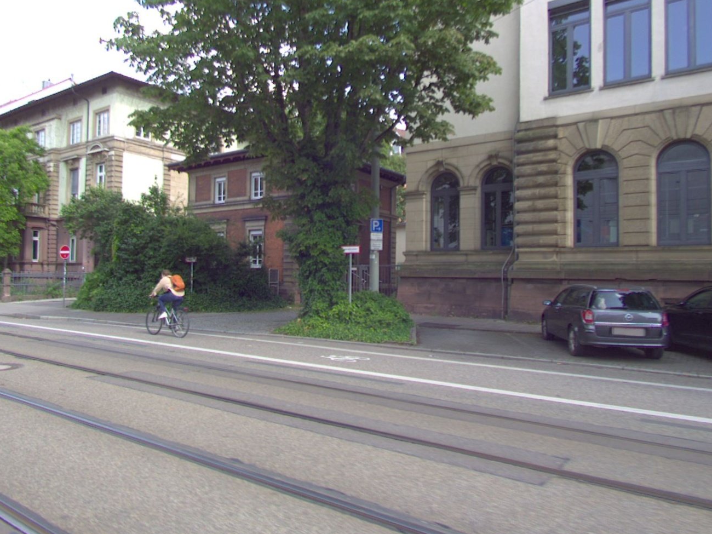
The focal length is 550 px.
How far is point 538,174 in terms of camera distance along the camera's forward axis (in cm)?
1820

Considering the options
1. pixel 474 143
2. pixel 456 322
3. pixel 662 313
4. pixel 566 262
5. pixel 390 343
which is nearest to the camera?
pixel 662 313

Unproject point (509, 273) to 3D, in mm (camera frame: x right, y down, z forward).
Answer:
(5162, 208, 19139)

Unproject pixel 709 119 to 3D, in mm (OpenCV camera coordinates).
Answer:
(9662, -3954, 15958)

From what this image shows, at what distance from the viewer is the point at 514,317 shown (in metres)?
18.3

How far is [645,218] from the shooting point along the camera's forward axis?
16745 millimetres

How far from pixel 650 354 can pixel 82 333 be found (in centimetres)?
1345

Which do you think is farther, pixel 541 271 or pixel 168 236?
pixel 168 236

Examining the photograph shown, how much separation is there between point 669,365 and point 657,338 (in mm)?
556

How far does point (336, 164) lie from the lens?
15577 mm

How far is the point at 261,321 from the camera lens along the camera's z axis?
19082mm

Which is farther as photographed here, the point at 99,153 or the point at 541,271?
the point at 99,153

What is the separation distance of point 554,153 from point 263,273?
12.4 m

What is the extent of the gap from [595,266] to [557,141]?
13.2ft

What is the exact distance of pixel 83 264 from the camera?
107 feet

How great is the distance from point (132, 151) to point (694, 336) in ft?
99.8

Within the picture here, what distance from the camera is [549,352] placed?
12.8 metres

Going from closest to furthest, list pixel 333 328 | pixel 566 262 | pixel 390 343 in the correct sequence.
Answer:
pixel 390 343 < pixel 333 328 < pixel 566 262

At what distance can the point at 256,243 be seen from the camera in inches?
916

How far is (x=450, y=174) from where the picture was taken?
2108 centimetres

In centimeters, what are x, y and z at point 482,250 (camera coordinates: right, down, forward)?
(456, -59, 2044)

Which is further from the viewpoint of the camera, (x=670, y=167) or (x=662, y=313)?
(x=670, y=167)

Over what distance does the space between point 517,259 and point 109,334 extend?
13.2 metres
